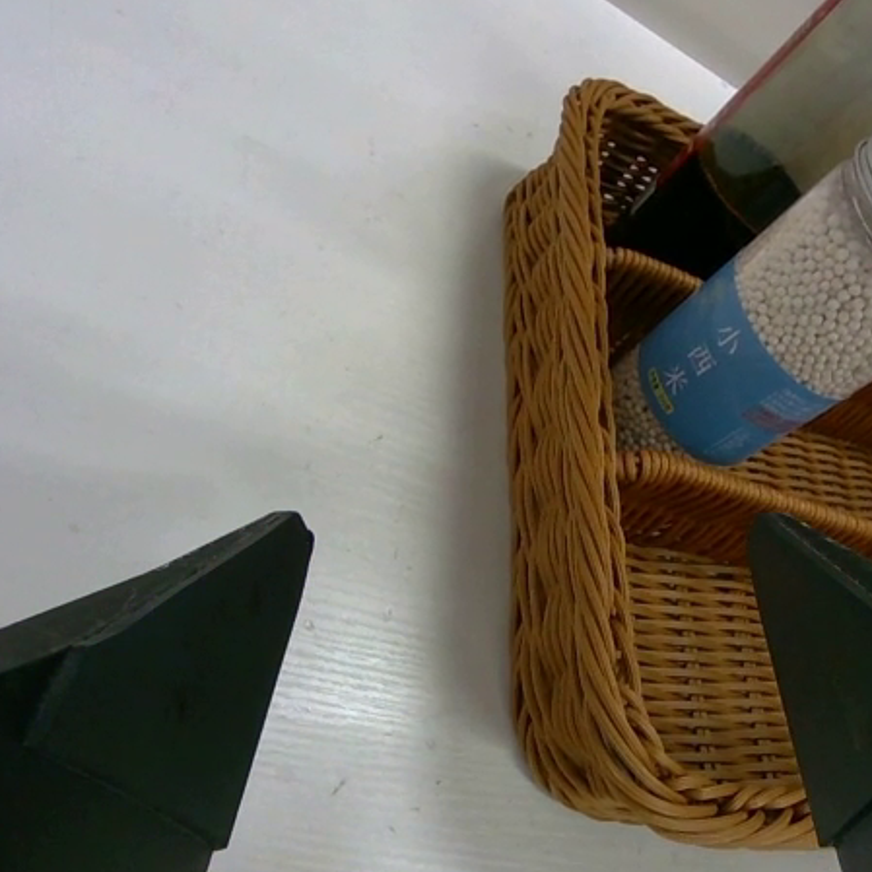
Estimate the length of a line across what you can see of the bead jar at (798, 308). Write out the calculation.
True size ≈ 5.5 cm
Edge pixels: (749, 245), (859, 386)
Size in the image = √((859 - 749)² + (386 - 245)²) = 179 px
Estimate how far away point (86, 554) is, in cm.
20.0
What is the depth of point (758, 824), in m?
0.198
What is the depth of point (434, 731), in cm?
22.7
